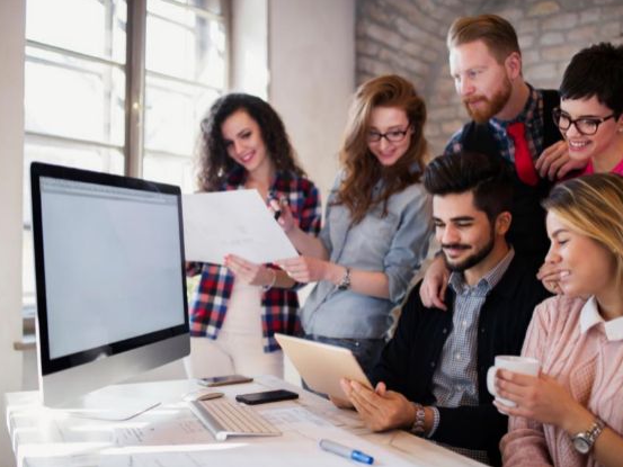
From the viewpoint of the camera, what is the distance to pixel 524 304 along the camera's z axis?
1509 millimetres

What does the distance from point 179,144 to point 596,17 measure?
2451mm

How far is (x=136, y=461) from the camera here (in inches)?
39.1

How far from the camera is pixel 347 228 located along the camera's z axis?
6.71ft

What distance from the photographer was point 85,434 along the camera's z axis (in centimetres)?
116

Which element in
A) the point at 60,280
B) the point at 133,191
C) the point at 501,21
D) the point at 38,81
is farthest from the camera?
the point at 38,81

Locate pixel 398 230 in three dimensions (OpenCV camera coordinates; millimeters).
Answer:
(268, -10, 1952)

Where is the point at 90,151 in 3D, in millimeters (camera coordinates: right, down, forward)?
(-988, -368, 2889)

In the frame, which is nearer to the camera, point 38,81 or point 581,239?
point 581,239

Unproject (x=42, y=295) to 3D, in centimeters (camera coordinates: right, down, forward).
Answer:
(-44, 10, 106)

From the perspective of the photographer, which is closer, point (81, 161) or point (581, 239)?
point (581, 239)

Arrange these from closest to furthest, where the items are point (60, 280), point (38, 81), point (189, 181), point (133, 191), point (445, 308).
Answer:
point (60, 280), point (133, 191), point (445, 308), point (38, 81), point (189, 181)

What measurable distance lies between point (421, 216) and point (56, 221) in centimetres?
112

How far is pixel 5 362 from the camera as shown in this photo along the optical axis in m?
2.27

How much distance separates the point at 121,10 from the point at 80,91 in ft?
1.51

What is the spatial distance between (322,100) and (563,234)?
257 centimetres

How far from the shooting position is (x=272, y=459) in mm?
1005

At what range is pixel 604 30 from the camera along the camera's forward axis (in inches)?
140

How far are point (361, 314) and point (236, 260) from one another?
0.41m

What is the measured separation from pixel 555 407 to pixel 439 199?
68 cm

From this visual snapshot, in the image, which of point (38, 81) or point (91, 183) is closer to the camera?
point (91, 183)

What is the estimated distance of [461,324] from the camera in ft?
5.15

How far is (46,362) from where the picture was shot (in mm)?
1064
